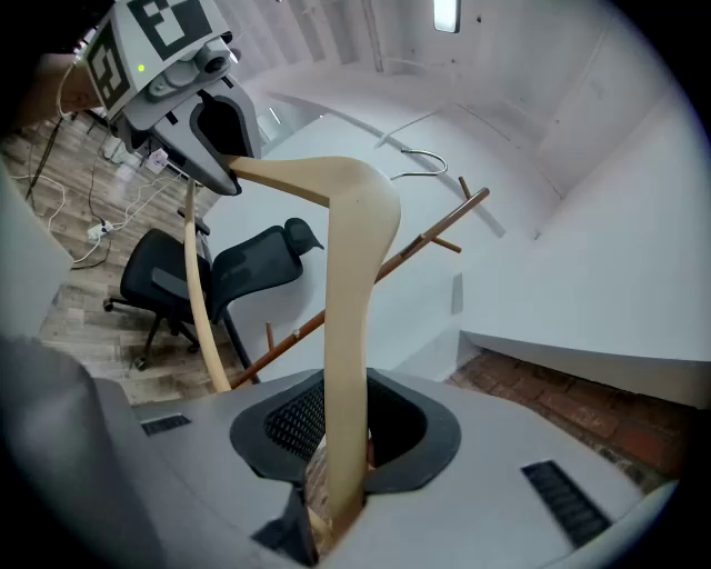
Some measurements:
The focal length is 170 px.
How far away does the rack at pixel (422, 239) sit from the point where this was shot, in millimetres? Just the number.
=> 374
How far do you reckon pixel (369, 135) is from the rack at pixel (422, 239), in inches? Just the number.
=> 60.0
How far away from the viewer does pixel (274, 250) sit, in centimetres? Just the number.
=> 90.2
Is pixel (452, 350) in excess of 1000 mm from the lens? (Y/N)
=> N.
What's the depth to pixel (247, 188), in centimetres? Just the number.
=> 140.6
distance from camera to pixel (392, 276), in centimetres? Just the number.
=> 99.7
